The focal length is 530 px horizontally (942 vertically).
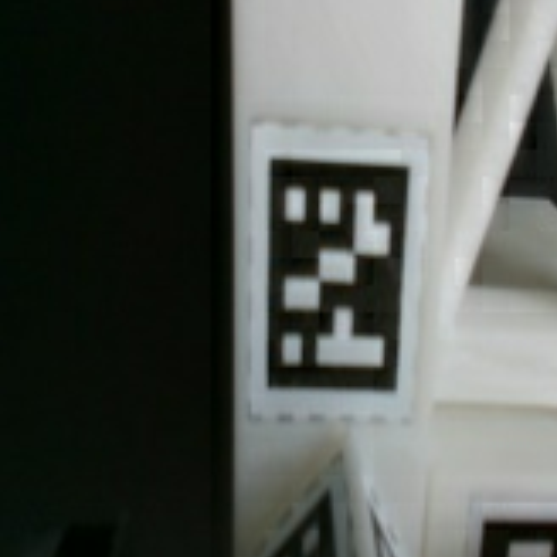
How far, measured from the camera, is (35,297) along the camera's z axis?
0.598ft

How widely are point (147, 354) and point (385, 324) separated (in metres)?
0.127

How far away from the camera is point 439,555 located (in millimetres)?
81

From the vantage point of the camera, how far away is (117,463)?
0.635ft

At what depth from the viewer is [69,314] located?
0.183m

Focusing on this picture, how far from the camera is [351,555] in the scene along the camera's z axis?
6.2cm

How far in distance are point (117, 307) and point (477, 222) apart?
13.4cm

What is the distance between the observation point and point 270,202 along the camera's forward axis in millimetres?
70

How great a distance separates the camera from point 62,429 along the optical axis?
191mm

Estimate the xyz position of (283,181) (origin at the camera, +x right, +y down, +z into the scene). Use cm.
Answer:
(0.1, -0.7, 6.9)

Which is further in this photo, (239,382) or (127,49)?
(127,49)

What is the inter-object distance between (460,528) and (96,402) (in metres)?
0.141

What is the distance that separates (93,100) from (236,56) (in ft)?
0.384

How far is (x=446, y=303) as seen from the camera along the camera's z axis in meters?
0.080

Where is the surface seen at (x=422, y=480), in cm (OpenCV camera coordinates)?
(2.1, 1.7, 7.8)

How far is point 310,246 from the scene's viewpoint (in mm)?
71

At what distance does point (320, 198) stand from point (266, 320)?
12 mm

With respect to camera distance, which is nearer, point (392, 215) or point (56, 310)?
point (392, 215)

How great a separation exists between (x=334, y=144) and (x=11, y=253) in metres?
0.144

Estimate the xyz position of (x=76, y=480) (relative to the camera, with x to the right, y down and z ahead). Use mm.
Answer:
(-70, 40, 195)

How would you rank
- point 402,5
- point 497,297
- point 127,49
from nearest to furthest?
point 402,5, point 497,297, point 127,49

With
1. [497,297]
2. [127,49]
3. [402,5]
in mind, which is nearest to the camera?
[402,5]
